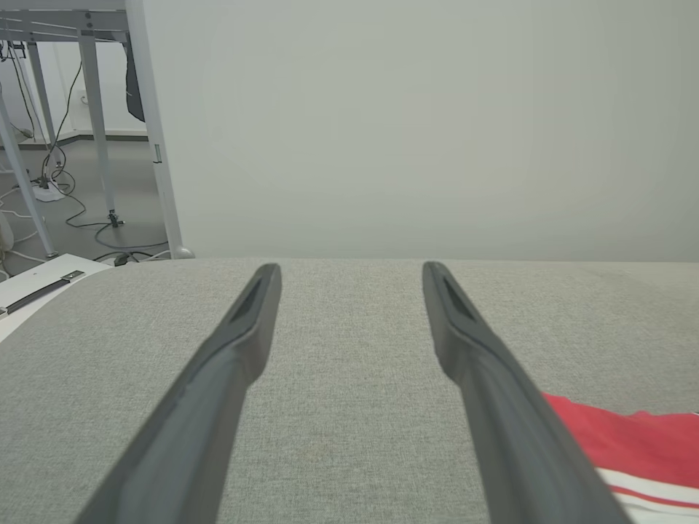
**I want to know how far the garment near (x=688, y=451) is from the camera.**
22.6 centimeters

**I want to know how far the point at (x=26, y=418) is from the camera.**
23.1 centimeters

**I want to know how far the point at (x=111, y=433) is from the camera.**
22.5 centimeters

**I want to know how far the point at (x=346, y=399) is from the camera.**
25.8 centimeters

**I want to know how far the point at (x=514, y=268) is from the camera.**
45.8 centimeters

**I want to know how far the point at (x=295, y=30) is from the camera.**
50.0 centimeters

